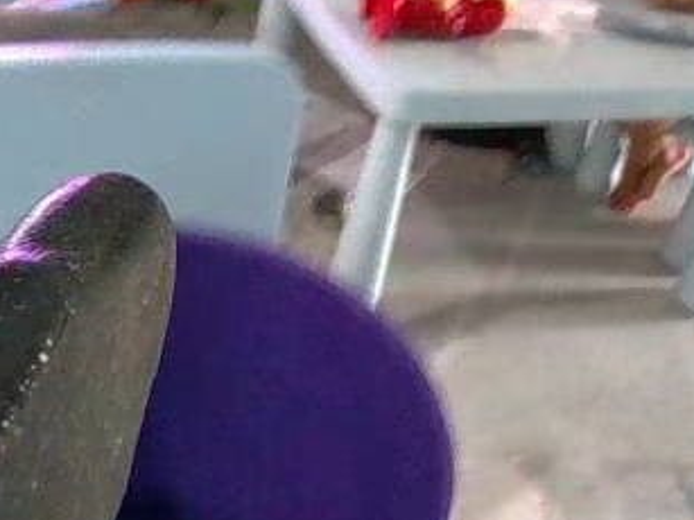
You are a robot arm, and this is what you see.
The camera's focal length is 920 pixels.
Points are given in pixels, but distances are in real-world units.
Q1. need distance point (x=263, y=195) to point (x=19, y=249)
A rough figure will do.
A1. About 571 mm apart.

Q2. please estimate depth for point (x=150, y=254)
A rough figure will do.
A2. The depth is 94 mm.

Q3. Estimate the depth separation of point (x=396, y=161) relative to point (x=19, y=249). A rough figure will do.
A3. Looks like 930 mm.

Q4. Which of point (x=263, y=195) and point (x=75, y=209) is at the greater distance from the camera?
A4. The more distant is point (x=263, y=195).

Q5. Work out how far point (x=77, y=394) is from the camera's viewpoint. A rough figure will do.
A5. Close to 74 mm.

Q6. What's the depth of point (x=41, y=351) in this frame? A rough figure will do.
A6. 69 mm from the camera.

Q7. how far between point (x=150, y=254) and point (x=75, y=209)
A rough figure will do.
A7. It's about 9 mm.

